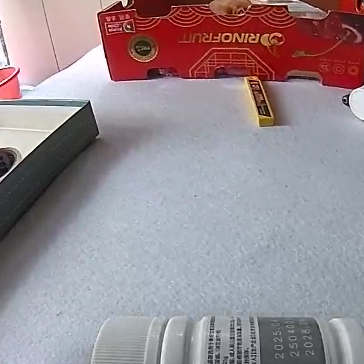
- camera-to-spot at [328, 88] distance: 39.0 cm
- excess range of the spot at [228, 61] relative to the grey tabletop near [355, 225]: 17.8 cm
- camera depth of the red carton near [234, 43]: 39.2 cm
- distance the yellow bar near [260, 102] to the grey tabletop near [355, 225]: 16.5 cm
- farther-by the yellow bar near [260, 102] vs the spot at [263, 179]: 7.8 cm
- more remote of the spot at [318, 341] and the spot at [79, 16]: The spot at [79, 16]
- camera distance the spot at [69, 188] minus the spot at [160, 340]: 20.7 cm
